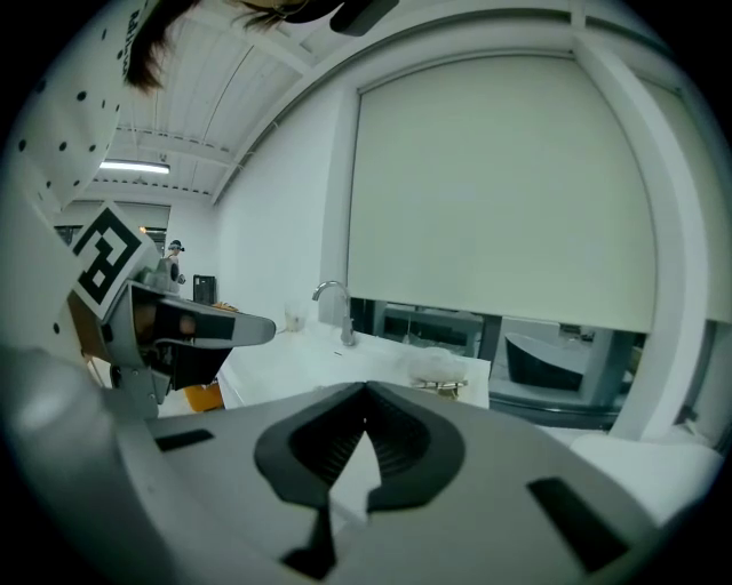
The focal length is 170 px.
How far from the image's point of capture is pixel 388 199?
0.828 meters

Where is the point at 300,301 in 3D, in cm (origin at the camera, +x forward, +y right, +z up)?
(88.4, -36.1, -4.1)

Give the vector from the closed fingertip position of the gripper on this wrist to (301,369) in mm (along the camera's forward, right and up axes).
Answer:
(448, -226, -215)

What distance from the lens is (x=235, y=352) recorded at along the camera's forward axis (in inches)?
22.14

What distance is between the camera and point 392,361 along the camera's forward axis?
0.567 meters

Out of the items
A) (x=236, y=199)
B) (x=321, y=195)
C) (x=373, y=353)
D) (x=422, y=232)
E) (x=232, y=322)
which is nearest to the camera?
(x=232, y=322)

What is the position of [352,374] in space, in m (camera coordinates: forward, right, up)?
(0.529, -0.049, -0.263)

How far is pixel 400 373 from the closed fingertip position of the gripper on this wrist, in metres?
0.463

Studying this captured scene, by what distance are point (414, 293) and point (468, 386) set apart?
1.496ft

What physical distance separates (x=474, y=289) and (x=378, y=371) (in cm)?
48.9

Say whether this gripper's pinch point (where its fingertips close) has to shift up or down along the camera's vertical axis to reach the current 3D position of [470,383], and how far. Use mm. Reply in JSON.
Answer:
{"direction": "down", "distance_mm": 207}

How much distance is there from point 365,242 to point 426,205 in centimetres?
36.7

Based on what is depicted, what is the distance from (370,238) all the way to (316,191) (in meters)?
0.420

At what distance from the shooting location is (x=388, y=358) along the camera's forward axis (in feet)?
1.924

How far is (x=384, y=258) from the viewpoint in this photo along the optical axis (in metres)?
0.856

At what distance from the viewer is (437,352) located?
1.489ft

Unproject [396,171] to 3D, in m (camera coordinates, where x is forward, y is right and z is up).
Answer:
(0.791, 0.149, 0.639)

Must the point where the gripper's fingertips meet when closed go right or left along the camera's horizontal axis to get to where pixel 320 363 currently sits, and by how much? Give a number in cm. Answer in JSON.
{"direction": "left", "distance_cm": 16.6}

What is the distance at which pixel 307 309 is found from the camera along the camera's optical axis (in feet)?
3.080

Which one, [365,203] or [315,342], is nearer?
[315,342]

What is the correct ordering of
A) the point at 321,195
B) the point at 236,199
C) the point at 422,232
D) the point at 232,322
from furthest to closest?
the point at 236,199 > the point at 321,195 > the point at 422,232 > the point at 232,322

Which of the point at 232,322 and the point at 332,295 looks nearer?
the point at 232,322

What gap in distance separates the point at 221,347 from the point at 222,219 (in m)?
3.535

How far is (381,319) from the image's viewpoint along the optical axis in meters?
1.445

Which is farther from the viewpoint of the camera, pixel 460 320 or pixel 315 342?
pixel 460 320

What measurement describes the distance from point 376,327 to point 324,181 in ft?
3.555

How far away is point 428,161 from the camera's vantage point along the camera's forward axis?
693 mm
